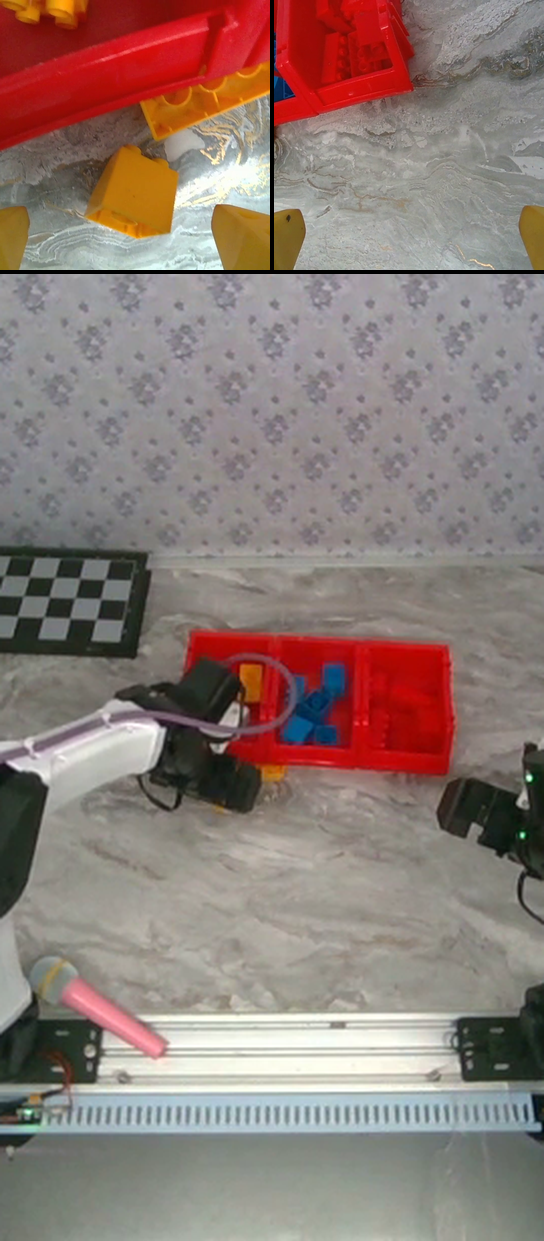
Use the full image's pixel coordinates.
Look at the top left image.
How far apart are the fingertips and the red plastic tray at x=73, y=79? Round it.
The gap is 6 centimetres.
